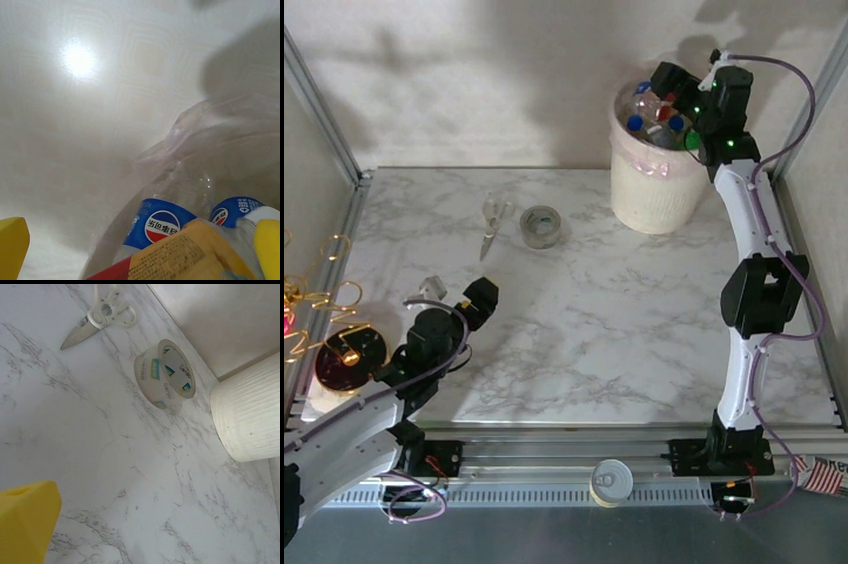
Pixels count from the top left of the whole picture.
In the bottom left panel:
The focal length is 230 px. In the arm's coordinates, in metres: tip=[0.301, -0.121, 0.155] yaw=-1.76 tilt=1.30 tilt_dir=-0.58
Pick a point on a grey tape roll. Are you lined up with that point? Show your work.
Grey tape roll: pixel (164, 372)
Where the gripper would land, going straight down: (16, 524)
Gap right in the picture ~ 0.101 m
Gap up in the picture ~ 0.210 m
Picture right, in the arm's axes = (cos(yaw), sin(yaw)) = (cos(-1.76), sin(-1.76)) = (-0.188, -0.982)
Picture up, in the arm's axes = (-sin(yaw), cos(yaw)) = (0.982, -0.188)
Move = gap right * picture right + gap up * picture up = 0.101 * (-0.188, -0.982) + 0.210 * (0.982, -0.188) = (0.187, -0.139) m
Goal = tip + move = (0.301, -0.121) + (0.187, -0.139) = (0.488, -0.260) m
Length of the move = sqrt(0.187**2 + (-0.139)**2) = 0.233 m
Lined up (within 0.02 m)? 0.233 >= 0.02, so no
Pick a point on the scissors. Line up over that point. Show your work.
Scissors: pixel (105, 316)
Where the gripper would land, going straight down: (16, 524)
Gap right in the picture ~ 0.014 m
Gap up in the picture ~ 0.272 m
Picture right, in the arm's axes = (cos(yaw), sin(yaw)) = (cos(-1.76), sin(-1.76)) = (-0.188, -0.982)
Picture up, in the arm's axes = (-sin(yaw), cos(yaw)) = (0.982, -0.188)
Move = gap right * picture right + gap up * picture up = 0.014 * (-0.188, -0.982) + 0.272 * (0.982, -0.188) = (0.264, -0.065) m
Goal = tip + move = (0.301, -0.121) + (0.264, -0.065) = (0.565, -0.186) m
Length of the move = sqrt(0.264**2 + (-0.065)**2) = 0.272 m
Lined up already (within 0.02 m)? 0.272 >= 0.02, so no
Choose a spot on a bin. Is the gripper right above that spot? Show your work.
Bin: pixel (266, 418)
Where the gripper would land, going straight down: (16, 524)
Gap right in the picture ~ 0.345 m
Gap up in the picture ~ 0.240 m
Picture right, in the arm's axes = (cos(yaw), sin(yaw)) = (cos(-1.76), sin(-1.76)) = (-0.188, -0.982)
Picture up, in the arm's axes = (-sin(yaw), cos(yaw)) = (0.982, -0.188)
Move = gap right * picture right + gap up * picture up = 0.345 * (-0.188, -0.982) + 0.240 * (0.982, -0.188) = (0.171, -0.384) m
Goal = tip + move = (0.301, -0.121) + (0.171, -0.384) = (0.472, -0.505) m
Length of the move = sqrt(0.171**2 + (-0.384)**2) = 0.420 m
Lined up (within 0.02 m)? 0.420 >= 0.02, so no
